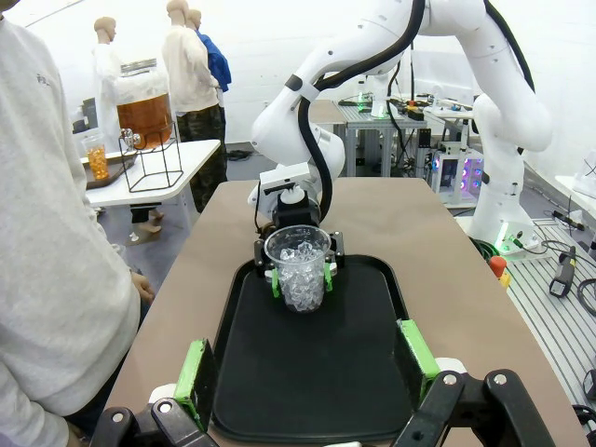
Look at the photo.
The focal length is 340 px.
closer one? the surface at (315, 426) / the cup @ (298, 264)
Answer:
That would be the surface at (315, 426).
camera to the jar @ (144, 112) distance pls
No need to be exact.
Answer:
It's 78 centimetres away.
Find the distance between the jar @ (144, 112) and the cup @ (298, 264). No need to be exact.
Answer:
Around 66 centimetres, point to point.
need distance the surface at (335, 294) to the surface at (49, 328)
No need to be exact.
Answer:
Close to 41 centimetres.
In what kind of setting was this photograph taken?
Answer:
The photograph was taken in a white-walled robotics workspace with tables and equipment.
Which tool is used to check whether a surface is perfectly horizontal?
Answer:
A spirit level
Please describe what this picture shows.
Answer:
A white robotic arm holds a clear cup of ice over a black tray on a brown table, while a person in a light sweatshirt stands at the left and mannequins stand in the background.
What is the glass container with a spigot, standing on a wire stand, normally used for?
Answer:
Dispensing drinks
